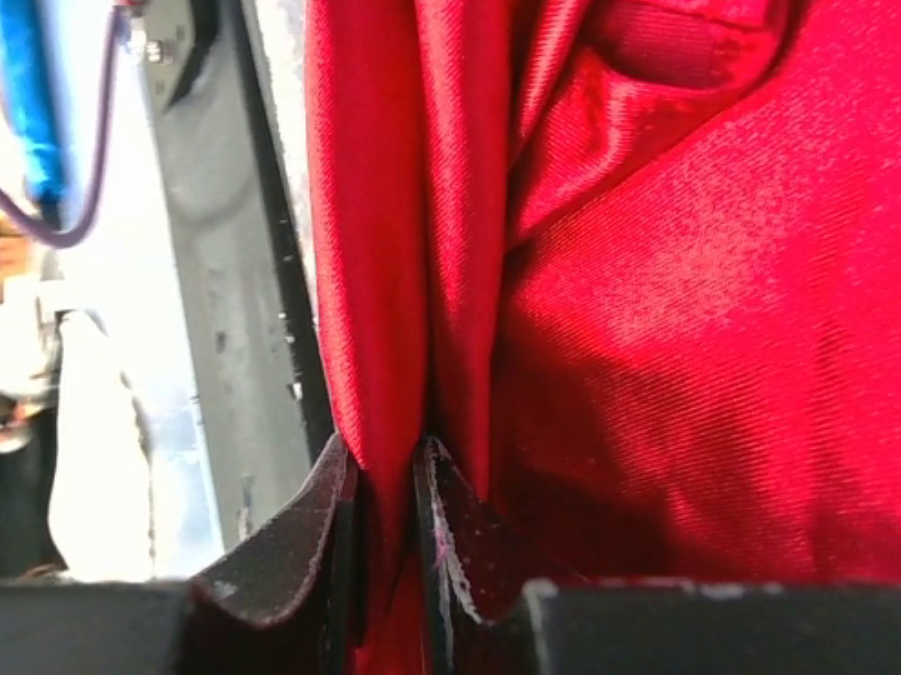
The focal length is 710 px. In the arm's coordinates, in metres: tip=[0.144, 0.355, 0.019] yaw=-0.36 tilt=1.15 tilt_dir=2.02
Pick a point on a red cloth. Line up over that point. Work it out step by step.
Red cloth: pixel (648, 191)
Where the gripper would land: (452, 443)
Gap right in the image ~ 0.050 m
Gap up in the image ~ 0.052 m
Image right, in the arm's axes = (cos(yaw), sin(yaw)) = (cos(-0.36), sin(-0.36)) = (0.936, -0.352)
Image up, in the arm's axes = (-sin(yaw), cos(yaw)) = (0.352, 0.936)
Move = gap right * image right + gap up * image up = 0.050 * (0.936, -0.352) + 0.052 * (0.352, 0.936) = (0.065, 0.031) m
Goal = tip + move = (0.144, 0.355) + (0.065, 0.031) = (0.209, 0.386) m
Length of the move = sqrt(0.065**2 + 0.031**2) = 0.072 m
Lined up to begin with (within 0.02 m)? 0.072 >= 0.02, so no
